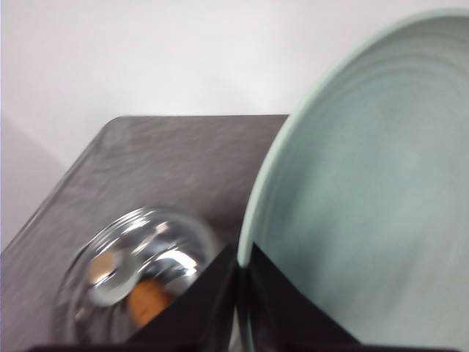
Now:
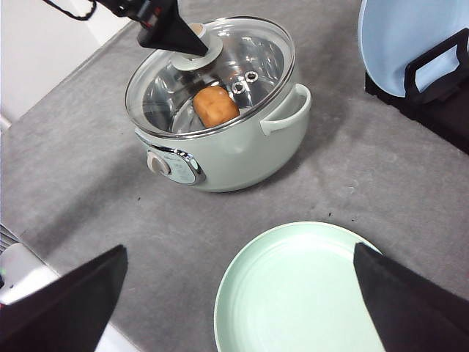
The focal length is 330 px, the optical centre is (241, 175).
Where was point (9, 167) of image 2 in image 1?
out of view
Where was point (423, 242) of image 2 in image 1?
out of view
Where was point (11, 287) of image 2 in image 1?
out of view
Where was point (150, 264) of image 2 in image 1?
out of view
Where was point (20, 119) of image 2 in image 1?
out of view
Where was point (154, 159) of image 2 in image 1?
out of view
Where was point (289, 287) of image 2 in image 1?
out of view
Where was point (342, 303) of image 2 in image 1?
out of view
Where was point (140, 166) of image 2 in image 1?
out of view
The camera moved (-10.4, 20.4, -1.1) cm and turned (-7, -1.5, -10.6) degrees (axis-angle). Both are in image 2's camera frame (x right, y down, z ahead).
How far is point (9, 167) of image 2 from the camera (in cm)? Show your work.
Match in image 1: out of view, so can't triangulate
Estimated depth ~ 68.9 cm
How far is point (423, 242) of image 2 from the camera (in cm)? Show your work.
Match in image 1: out of view, so can't triangulate
Estimated depth ~ 37.2 cm
